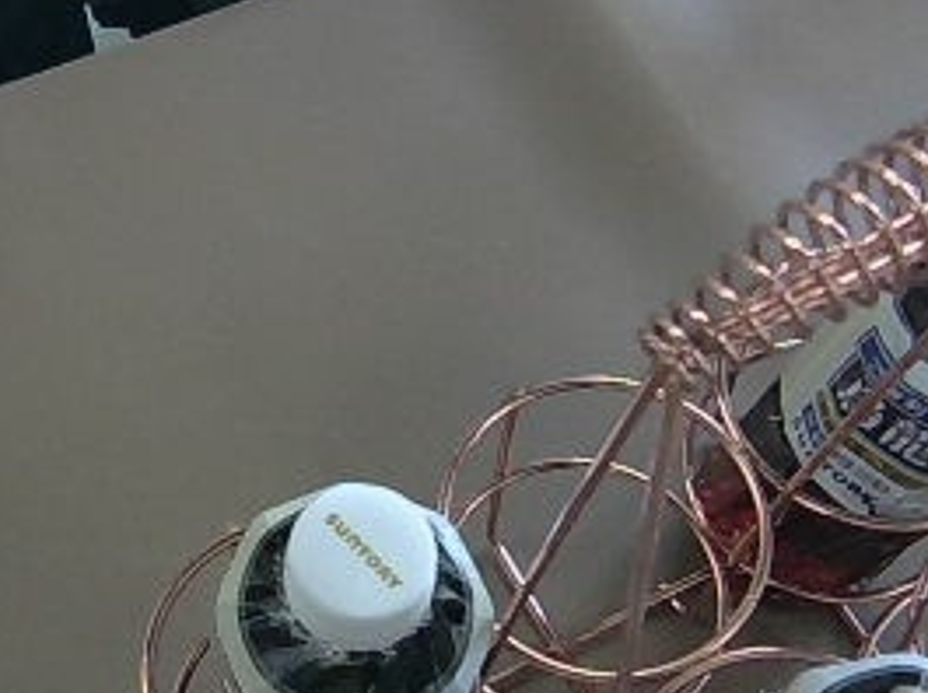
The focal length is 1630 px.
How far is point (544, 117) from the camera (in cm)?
63.0
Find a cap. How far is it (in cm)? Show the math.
Position in the image: (358, 551)
Edges: (360, 484), (360, 649)
Span in the image = 649 - 484 = 165 px
True span ≈ 3.3 cm
Depth = focal length · true span / span in the image = 1630 · 3.3 / 165 = 32.6 cm
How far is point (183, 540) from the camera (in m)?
0.561
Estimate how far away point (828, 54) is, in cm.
63.4
